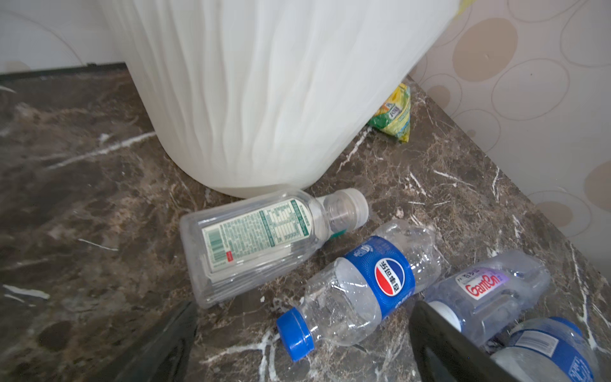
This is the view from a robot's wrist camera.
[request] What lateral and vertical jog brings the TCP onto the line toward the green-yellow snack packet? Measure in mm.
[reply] right: 138 millimetres, up: 31 millimetres
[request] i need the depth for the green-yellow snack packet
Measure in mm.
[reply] about 332 millimetres
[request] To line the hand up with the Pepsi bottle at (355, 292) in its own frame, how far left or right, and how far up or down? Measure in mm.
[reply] right: 41 millimetres, down: 51 millimetres
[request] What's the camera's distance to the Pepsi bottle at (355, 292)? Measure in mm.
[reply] about 163 millimetres
